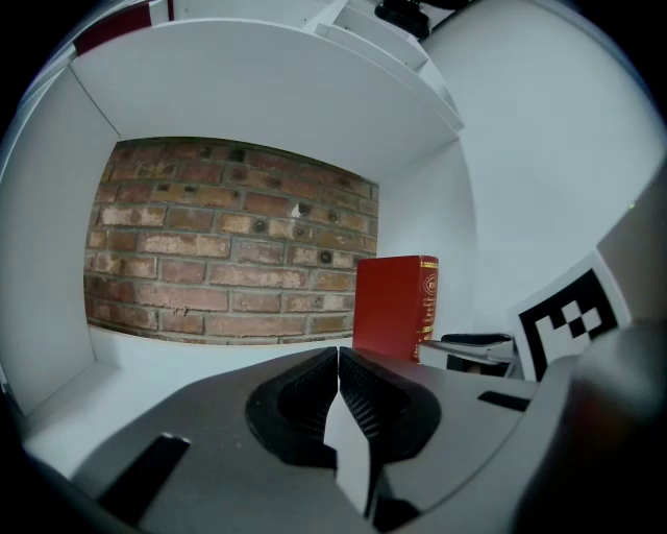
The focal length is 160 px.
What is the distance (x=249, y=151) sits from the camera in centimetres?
31.4

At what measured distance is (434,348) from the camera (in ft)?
0.428

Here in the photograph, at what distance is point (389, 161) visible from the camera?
30.5cm

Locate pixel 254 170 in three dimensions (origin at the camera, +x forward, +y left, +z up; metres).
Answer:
(0.325, 0.197, 0.242)

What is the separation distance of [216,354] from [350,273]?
383 mm

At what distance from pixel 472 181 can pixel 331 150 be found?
27.7cm

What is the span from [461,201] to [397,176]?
0.597 feet

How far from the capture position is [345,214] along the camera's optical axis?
1.421ft

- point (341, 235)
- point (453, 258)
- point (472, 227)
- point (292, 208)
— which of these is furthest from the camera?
point (341, 235)

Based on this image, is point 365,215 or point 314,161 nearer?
point 314,161

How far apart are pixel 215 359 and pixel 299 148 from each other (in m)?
0.479

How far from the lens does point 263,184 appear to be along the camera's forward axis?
336mm

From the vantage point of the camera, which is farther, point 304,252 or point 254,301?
point 304,252

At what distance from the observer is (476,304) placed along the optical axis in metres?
0.187

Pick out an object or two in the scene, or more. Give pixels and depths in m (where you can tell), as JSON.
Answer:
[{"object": "brick wall", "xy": [230, 245], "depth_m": 0.313}, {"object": "book", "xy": [395, 308]}]

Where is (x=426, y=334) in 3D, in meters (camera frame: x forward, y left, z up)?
(0.206, -0.136, -0.097)

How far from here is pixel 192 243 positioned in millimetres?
275

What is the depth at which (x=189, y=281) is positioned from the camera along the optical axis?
274 mm
